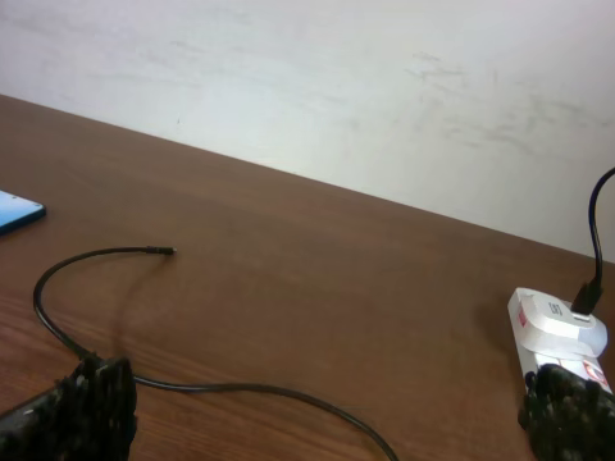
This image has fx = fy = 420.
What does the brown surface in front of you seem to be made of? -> Wood or wood-look laminate
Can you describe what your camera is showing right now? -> A brown tabletop against a pale wall holds a loose black cable, a white device with a black cord plugged into it, and part of a blue-topped object at the left edge, with dark gripper fingers in the lower corners.
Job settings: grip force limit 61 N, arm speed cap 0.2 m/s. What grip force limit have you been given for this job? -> The grip force limit is 61 N.
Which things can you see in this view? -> I can see a brown tabletop, a pale wall, a black cable, a white device with a black cord, part of a flat blue and black object, and two dark gripper fingers.
you're the gripper. is the socket near (556, 325) less than 55 cm from your fingertips? -> yes
